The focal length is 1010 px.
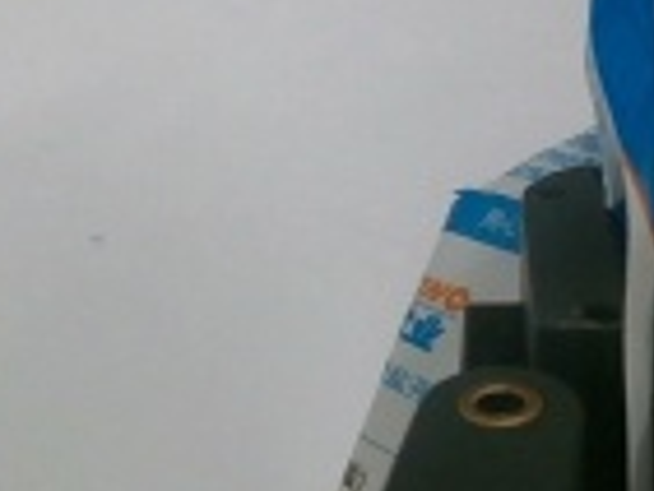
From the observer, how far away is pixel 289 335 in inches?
10.88

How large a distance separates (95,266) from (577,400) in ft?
0.73

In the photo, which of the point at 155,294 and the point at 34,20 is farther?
the point at 34,20

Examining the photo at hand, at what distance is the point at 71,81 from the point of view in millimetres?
323

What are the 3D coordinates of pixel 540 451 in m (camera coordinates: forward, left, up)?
(0.071, -0.015, -0.015)

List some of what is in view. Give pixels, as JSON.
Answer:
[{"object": "pouch", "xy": [628, 2]}]

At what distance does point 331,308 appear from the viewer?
0.28 m

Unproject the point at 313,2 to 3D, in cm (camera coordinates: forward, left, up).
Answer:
(36.0, 0.3, 8.4)

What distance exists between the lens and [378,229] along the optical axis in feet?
0.99

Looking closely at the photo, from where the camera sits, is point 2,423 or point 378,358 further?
point 378,358

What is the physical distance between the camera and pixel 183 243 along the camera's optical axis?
29.2cm

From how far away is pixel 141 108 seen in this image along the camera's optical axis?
320 mm

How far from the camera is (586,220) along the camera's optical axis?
0.339 feet

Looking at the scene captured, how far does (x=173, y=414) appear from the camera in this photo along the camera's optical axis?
259 mm

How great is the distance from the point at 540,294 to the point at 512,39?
288mm

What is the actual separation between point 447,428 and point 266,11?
0.970 feet

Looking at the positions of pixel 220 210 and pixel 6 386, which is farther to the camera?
pixel 220 210

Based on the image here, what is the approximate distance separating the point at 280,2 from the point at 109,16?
0.06 metres
